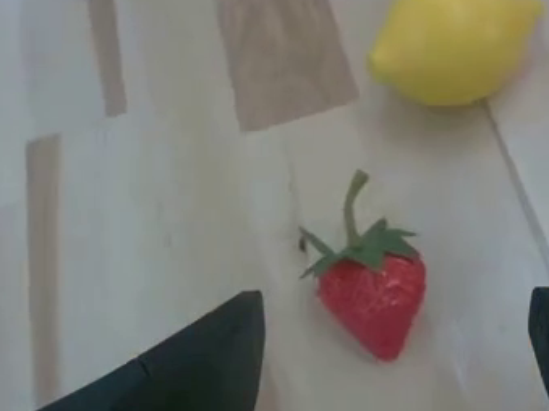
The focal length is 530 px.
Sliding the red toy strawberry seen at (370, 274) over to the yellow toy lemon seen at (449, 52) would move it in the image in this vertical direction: up.
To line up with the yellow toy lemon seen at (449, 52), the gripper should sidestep right.
